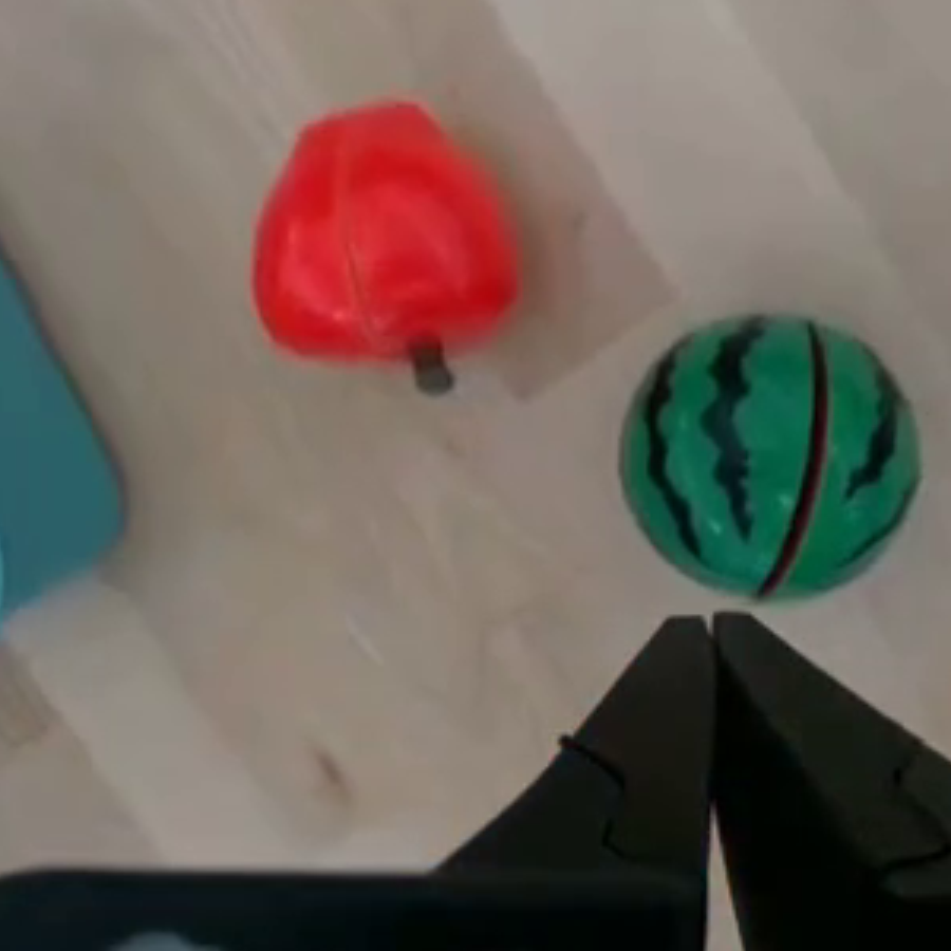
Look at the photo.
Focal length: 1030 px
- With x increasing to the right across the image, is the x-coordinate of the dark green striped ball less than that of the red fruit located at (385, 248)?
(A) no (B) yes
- (A)
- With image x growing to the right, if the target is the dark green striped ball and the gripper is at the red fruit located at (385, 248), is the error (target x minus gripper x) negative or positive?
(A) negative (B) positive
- (B)
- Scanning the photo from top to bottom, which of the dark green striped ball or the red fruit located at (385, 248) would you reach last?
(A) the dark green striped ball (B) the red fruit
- (A)
